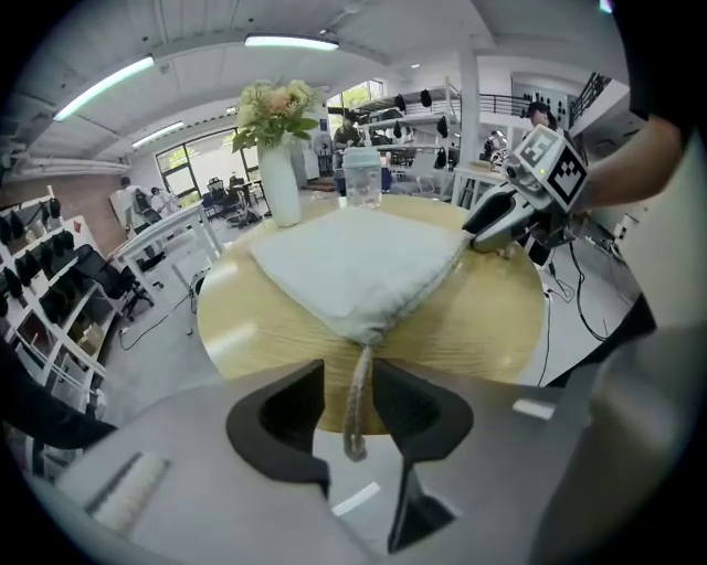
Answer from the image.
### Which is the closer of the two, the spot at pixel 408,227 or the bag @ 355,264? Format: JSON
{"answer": "bag @ 355,264"}

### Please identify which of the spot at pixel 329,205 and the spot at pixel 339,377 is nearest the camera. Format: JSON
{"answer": "spot at pixel 339,377"}

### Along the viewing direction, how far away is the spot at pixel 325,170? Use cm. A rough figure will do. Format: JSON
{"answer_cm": 545}

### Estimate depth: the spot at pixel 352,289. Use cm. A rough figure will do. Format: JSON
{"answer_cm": 16}

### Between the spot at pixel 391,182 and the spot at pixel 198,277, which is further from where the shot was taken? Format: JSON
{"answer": "spot at pixel 391,182"}

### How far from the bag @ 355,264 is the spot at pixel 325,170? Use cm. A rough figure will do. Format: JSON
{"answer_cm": 666}

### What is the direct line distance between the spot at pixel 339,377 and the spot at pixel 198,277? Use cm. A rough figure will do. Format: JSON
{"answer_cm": 167}

